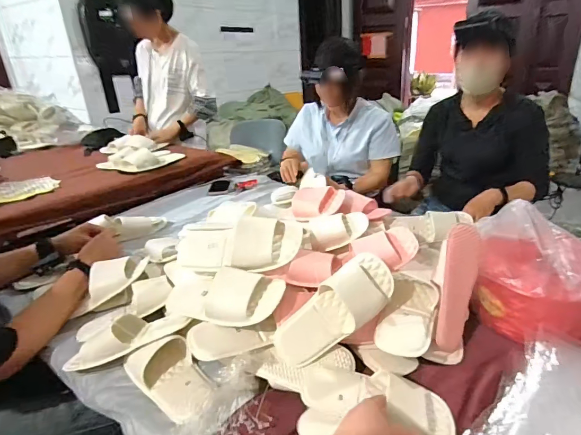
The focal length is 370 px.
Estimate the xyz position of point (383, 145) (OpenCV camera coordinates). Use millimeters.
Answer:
(385, -295, 1507)

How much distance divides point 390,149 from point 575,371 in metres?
1.10

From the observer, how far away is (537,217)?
2.467 feet

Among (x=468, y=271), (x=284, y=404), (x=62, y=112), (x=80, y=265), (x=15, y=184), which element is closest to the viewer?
(x=284, y=404)

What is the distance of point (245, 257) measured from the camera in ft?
2.32

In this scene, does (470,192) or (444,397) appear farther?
(470,192)

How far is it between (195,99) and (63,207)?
99.5 cm

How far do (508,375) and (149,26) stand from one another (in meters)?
2.13

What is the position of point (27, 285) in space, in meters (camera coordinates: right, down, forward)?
(-0.618, 0.162, 0.959)

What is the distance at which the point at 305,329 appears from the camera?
648mm

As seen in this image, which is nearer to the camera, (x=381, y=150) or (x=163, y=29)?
(x=381, y=150)

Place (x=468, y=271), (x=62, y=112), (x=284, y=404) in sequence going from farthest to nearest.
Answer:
(x=62, y=112) → (x=468, y=271) → (x=284, y=404)

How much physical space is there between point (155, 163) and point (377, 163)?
0.91 metres

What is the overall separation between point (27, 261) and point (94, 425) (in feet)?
1.51

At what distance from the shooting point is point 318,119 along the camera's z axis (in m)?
1.58

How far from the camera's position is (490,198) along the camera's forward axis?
121.1 cm

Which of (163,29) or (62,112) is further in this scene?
(62,112)

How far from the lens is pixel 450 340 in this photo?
655 mm

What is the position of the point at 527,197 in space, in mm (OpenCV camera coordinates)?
(828, -71, 1230)

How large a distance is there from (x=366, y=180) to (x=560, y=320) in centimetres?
95.3

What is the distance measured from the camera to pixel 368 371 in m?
0.65

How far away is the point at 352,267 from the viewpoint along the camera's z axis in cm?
64.5

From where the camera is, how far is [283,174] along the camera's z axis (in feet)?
4.84
